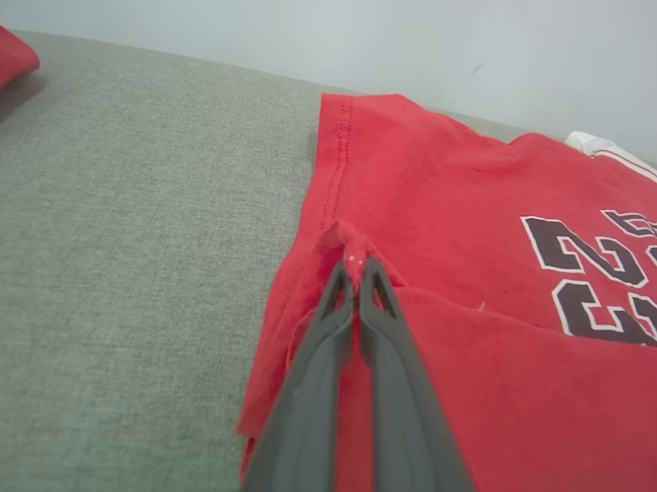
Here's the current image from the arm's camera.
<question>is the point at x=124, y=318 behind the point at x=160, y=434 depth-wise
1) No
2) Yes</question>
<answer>2</answer>
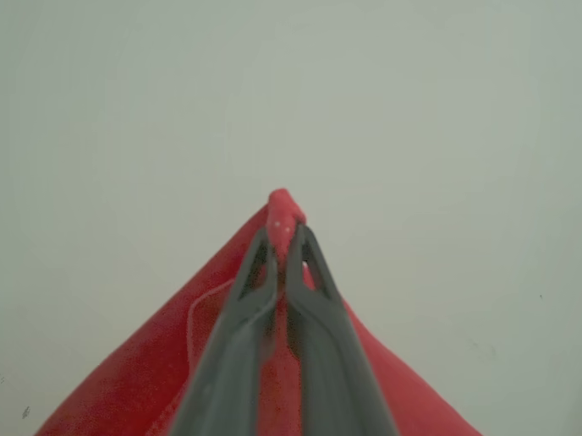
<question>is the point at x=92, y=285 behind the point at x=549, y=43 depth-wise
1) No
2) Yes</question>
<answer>1</answer>
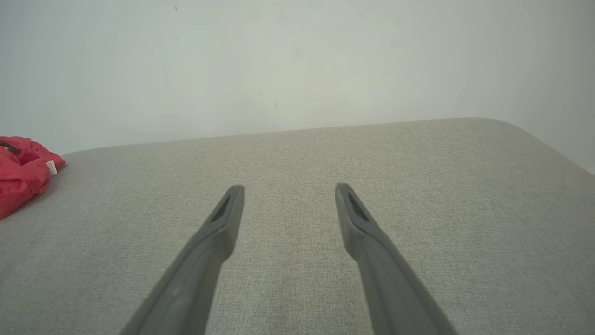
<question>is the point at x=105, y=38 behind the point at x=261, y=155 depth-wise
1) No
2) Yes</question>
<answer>2</answer>
